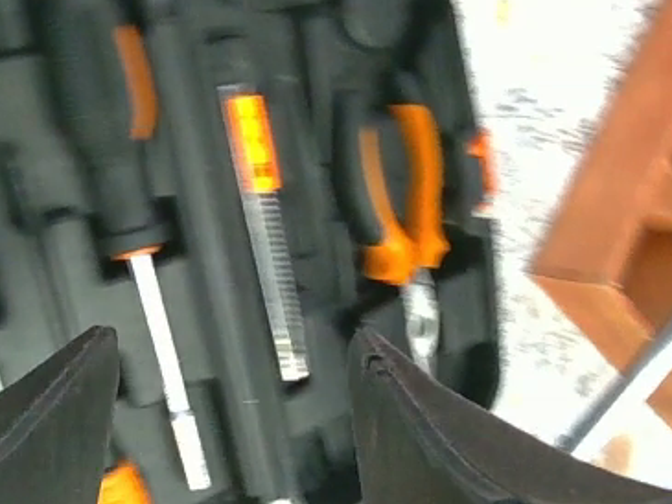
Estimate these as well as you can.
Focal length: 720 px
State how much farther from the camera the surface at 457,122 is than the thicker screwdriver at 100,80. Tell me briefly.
Roughly 0.117 meters farther from the camera.
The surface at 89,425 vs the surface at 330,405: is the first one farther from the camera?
Nope.
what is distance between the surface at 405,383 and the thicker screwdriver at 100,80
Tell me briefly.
0.168 meters or so.
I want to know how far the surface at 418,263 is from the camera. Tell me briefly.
Estimated at 0.347 meters.
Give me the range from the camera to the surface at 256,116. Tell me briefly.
0.276 meters from the camera.
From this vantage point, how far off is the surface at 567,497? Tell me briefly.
I'd say 0.070 meters.
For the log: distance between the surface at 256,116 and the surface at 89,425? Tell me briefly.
Around 0.179 meters.
